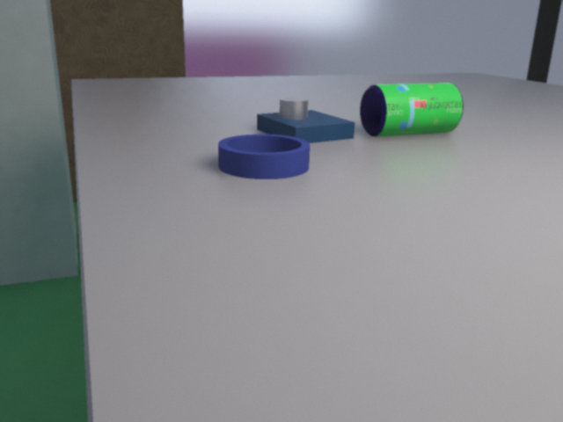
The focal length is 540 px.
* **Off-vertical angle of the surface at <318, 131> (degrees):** 0
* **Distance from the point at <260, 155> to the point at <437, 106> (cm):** 30.0
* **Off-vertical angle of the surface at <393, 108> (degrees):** 14
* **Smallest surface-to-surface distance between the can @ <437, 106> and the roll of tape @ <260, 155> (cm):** 14.9
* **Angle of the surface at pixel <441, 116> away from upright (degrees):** 8
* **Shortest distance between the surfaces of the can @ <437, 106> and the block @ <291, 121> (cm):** 2.5
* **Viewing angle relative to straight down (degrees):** 70
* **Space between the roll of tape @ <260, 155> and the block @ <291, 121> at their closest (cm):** 6.1
